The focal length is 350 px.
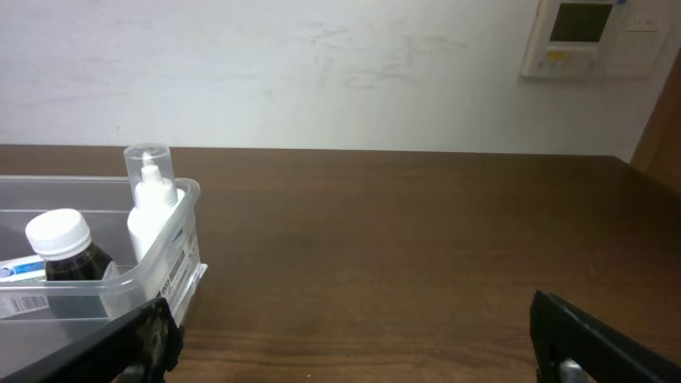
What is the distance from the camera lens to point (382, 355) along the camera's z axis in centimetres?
26.8

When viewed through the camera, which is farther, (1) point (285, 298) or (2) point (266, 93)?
(2) point (266, 93)

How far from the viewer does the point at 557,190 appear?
51.9 cm

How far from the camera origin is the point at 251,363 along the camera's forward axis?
25.7cm

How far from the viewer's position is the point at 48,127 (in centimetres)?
59.0

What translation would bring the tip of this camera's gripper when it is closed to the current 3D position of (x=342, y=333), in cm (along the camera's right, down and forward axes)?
(0.4, 8.3, 18.9)

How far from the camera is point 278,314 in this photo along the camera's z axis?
0.30m

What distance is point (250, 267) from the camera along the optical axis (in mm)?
348

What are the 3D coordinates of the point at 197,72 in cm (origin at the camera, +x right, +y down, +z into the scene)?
(-22.5, -18.9, 55.3)

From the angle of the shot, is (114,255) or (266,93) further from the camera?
(266,93)

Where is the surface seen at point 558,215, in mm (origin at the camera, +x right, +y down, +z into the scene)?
(295, 34, 458)

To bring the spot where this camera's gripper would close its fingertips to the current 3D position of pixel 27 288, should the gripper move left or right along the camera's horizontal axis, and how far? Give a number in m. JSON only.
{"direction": "left", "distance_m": 0.175}

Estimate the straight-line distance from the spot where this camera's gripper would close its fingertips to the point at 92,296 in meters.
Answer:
0.17

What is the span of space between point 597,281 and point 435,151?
1.107 feet

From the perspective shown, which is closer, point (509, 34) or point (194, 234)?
point (194, 234)

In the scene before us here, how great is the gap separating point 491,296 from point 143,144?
0.61 m

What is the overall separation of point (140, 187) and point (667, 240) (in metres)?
0.57

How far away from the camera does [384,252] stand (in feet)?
1.24

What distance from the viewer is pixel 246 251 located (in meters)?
0.37

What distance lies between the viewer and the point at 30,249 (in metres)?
0.33

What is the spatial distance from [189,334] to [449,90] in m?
0.52

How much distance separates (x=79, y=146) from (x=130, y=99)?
0.14 m

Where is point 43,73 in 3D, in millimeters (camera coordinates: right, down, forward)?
(-471, -186, 547)

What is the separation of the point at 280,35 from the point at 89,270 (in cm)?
42.6

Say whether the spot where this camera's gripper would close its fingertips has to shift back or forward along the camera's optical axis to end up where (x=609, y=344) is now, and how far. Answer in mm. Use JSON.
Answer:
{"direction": "back", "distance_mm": 32}
